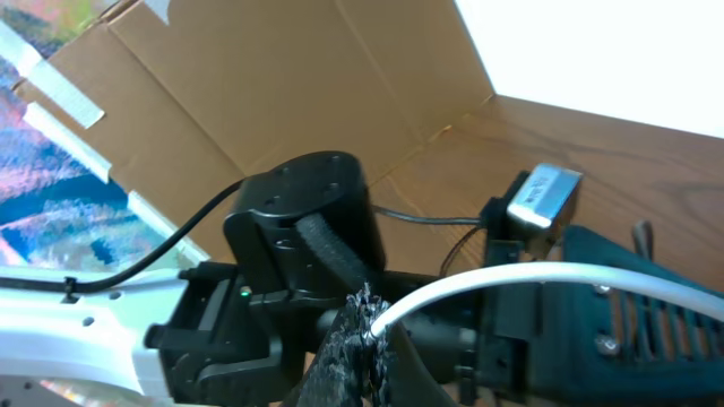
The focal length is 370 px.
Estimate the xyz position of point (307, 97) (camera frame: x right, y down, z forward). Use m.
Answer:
(-0.113, -0.228, 0.805)

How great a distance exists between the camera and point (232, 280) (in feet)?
0.744

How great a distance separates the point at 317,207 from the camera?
151mm

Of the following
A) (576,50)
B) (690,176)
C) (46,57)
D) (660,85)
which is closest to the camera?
(690,176)

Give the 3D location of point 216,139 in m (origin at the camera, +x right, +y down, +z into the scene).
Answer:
(-0.308, -0.135, 0.794)

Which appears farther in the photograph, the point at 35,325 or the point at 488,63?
the point at 488,63

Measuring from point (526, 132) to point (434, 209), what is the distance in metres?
0.238

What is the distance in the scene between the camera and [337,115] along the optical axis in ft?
2.749

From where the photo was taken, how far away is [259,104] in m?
0.786

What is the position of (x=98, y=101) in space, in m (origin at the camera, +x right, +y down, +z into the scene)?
(-0.510, -0.198, 0.715)

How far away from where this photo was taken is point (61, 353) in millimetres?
190

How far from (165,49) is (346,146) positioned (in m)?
0.418

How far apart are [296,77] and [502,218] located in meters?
0.701

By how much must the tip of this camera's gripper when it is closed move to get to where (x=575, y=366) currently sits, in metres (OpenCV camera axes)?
(0.070, 0.018, 0.022)

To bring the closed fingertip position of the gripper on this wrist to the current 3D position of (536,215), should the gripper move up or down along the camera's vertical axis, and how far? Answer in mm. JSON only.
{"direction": "up", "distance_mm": 29}

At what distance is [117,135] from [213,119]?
19.2cm

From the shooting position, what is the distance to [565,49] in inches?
24.03

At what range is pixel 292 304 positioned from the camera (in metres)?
0.180

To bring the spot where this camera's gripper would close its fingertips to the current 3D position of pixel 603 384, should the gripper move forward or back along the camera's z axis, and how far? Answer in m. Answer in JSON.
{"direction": "forward", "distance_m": 0.018}

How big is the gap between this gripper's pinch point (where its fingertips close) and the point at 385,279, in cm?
10.1

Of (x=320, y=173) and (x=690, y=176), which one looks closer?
(x=320, y=173)

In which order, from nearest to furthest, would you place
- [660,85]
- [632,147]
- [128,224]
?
[660,85] → [632,147] → [128,224]

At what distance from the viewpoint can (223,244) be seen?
0.897m

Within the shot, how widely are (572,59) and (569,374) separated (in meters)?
0.645

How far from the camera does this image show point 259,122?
801 millimetres

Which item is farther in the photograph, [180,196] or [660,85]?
[180,196]

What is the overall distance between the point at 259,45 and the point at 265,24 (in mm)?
43
